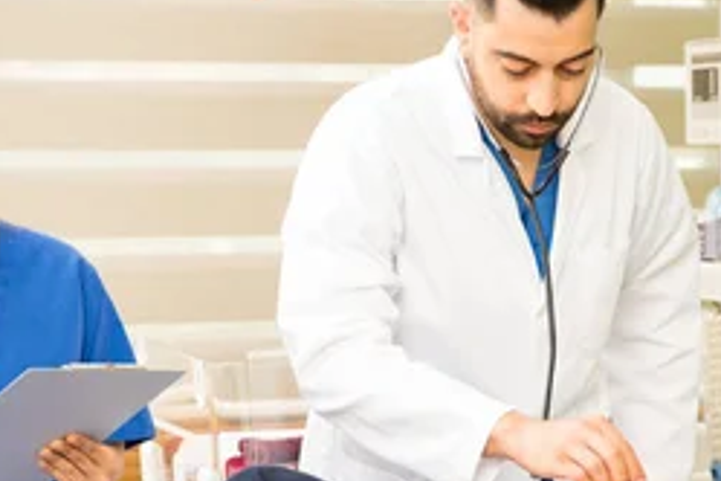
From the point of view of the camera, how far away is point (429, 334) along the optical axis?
2364 mm

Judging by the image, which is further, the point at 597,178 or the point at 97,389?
the point at 597,178

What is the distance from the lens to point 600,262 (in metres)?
2.39

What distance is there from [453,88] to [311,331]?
356 millimetres

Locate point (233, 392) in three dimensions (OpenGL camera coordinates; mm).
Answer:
(-196, -234, -3034)

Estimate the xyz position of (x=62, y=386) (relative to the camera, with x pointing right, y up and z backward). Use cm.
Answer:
(-29, -14, -192)

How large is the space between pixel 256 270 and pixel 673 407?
5.05ft

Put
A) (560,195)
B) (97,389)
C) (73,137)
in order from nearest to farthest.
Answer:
(97,389) → (560,195) → (73,137)

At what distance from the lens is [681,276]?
2520mm

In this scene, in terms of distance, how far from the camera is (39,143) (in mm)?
3784

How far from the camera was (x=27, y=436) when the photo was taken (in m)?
1.99

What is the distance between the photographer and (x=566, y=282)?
7.78ft

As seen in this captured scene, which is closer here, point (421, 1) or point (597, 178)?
point (597, 178)

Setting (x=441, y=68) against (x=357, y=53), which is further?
(x=357, y=53)

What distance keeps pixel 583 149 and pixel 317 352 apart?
43 cm

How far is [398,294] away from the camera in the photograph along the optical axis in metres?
2.37

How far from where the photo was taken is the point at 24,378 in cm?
187

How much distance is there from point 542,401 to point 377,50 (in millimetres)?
1666

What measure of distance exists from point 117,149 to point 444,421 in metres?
1.76

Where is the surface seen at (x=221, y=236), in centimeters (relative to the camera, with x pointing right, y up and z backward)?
(-27, 1, -388)

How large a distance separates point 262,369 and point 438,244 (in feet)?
2.42

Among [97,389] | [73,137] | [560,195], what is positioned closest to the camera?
[97,389]

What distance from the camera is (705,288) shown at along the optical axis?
341 centimetres
